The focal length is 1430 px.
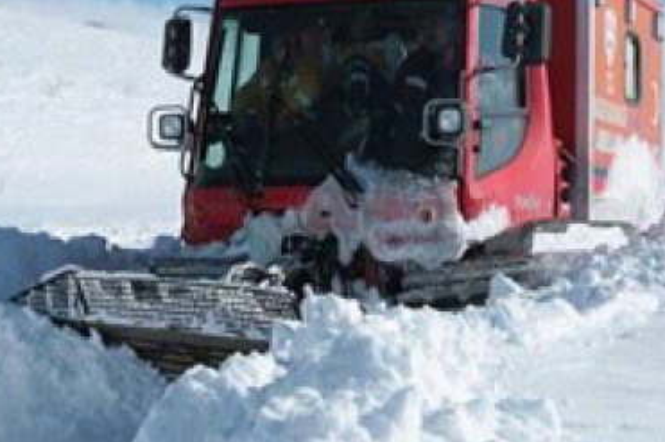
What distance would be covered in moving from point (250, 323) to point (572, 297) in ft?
5.66

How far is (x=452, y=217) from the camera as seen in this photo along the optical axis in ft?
24.9

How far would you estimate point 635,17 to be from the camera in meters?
10.5

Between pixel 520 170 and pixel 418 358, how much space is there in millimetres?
3889

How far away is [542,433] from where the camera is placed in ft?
13.4

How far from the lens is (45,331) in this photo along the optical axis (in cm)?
683

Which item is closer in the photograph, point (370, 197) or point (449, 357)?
point (449, 357)

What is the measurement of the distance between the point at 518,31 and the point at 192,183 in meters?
2.16

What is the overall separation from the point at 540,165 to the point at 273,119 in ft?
5.23

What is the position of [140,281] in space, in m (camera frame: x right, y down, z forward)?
(-0.90, 0.29, 6.74)

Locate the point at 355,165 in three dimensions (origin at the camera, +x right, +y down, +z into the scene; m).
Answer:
(0.13, -0.30, 7.77)

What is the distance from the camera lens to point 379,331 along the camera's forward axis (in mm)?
4617

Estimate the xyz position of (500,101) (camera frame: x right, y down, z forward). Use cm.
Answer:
(95, -67, 803)

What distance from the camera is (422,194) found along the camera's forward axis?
7601 mm

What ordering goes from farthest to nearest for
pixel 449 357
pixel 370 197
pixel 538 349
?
pixel 370 197, pixel 538 349, pixel 449 357

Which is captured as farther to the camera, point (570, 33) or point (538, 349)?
point (570, 33)

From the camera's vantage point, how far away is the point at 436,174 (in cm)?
768

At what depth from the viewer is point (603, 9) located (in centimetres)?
948

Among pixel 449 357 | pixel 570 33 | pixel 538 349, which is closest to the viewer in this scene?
pixel 449 357

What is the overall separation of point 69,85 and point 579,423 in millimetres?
28746

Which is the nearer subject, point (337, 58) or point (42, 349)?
point (42, 349)

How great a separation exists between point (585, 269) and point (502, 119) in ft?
3.16

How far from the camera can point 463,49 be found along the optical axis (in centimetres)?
775
